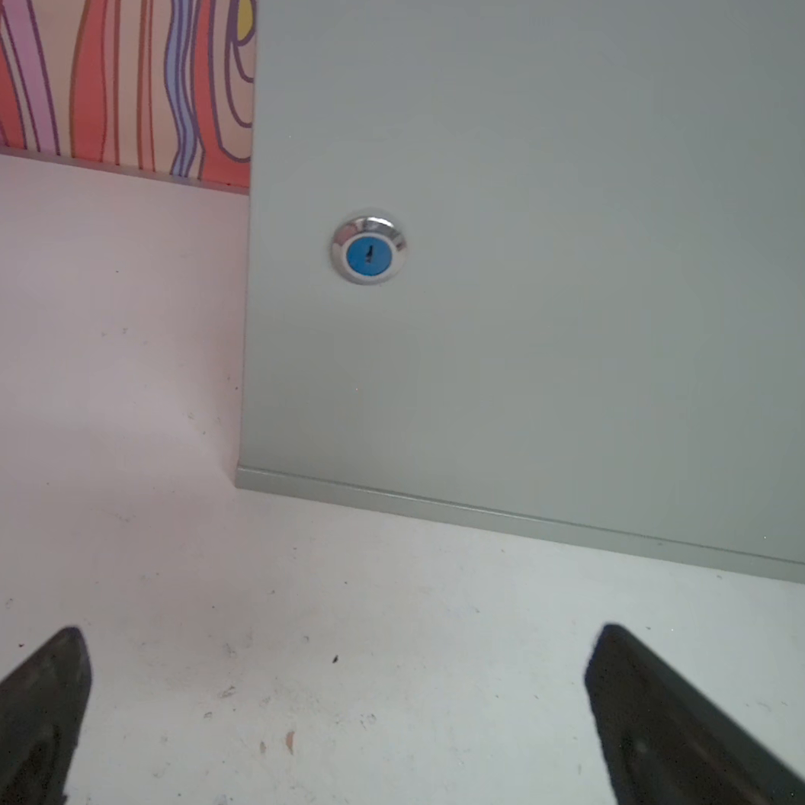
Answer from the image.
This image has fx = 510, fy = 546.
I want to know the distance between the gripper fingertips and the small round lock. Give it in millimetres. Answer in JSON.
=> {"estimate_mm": 139}
